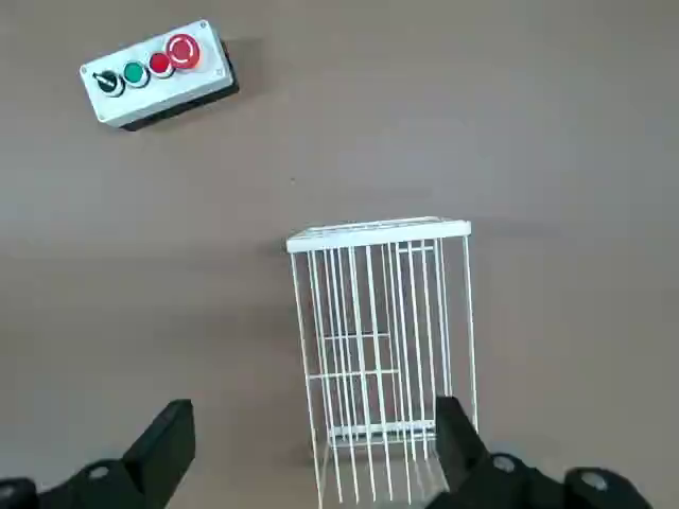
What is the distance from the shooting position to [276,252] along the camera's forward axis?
0.575 meters

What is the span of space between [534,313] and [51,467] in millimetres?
759

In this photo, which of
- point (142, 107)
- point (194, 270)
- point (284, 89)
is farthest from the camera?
point (194, 270)

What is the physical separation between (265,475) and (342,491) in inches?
4.65

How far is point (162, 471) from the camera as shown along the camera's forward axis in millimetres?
114

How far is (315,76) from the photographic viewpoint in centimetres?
54.3

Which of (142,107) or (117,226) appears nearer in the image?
(142,107)

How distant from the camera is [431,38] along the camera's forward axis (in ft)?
1.745

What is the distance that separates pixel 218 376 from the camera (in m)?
0.601

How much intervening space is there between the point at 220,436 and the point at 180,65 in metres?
0.512

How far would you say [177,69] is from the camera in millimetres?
487

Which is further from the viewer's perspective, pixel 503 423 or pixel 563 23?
pixel 503 423

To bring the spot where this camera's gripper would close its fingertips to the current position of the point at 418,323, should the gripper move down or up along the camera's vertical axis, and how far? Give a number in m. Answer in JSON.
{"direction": "down", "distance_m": 0.041}

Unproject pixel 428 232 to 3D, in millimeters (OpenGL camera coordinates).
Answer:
(82, 22, -386)

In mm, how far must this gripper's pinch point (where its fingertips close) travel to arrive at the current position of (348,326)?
429

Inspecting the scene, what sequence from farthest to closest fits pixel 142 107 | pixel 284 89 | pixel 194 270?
pixel 194 270, pixel 284 89, pixel 142 107

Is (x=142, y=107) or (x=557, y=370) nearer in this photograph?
(x=142, y=107)

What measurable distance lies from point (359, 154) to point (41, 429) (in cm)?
63.1

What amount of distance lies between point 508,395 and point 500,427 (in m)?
0.052

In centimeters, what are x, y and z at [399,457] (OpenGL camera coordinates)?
(8.7, -30.0, -60.9)

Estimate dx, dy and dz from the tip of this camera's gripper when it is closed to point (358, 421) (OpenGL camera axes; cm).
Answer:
(3.4, -18.8, -44.7)

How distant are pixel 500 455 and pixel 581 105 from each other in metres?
0.571

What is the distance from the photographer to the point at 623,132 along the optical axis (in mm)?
536

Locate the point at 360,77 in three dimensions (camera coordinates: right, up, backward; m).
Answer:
(0.026, 0.236, -0.541)

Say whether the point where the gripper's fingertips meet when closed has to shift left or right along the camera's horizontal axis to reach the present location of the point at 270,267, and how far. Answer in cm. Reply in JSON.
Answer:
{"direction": "left", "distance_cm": 9.1}

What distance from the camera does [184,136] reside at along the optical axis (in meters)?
0.560

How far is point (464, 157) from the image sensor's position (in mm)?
549
